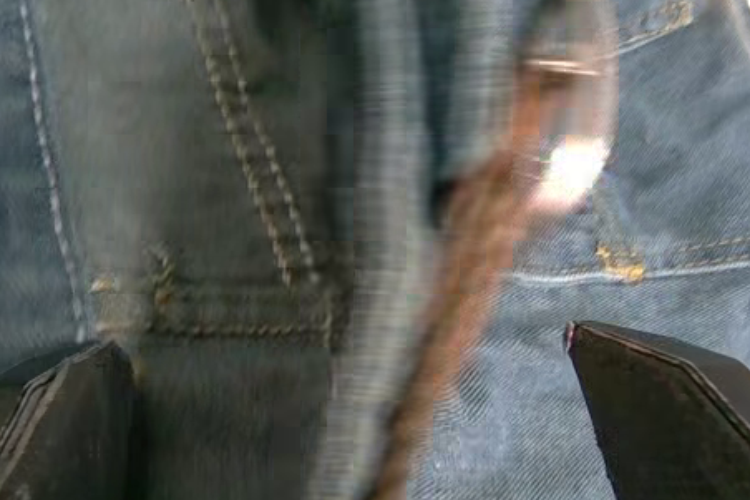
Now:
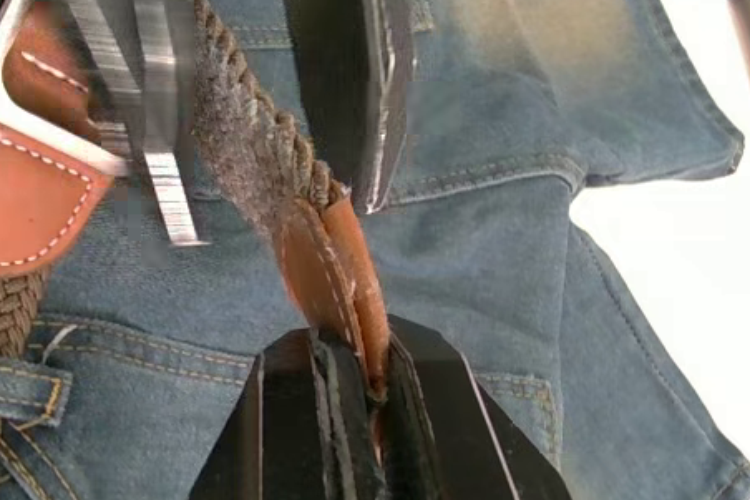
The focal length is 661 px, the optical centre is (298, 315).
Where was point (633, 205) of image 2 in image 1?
out of view
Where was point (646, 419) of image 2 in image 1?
out of view
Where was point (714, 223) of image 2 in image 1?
out of view
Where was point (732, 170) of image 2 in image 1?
out of view
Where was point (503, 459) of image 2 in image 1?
on the gripper
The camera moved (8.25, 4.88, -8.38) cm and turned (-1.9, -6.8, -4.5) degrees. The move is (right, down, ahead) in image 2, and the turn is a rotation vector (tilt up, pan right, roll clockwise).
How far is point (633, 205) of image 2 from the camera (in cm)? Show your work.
Same point in image 1: out of view, so can't triangulate
Depth by eye ≈ 37.3 cm
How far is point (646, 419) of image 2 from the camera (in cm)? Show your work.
Same point in image 1: out of view, so can't triangulate
Depth by eye ≈ 32.2 cm
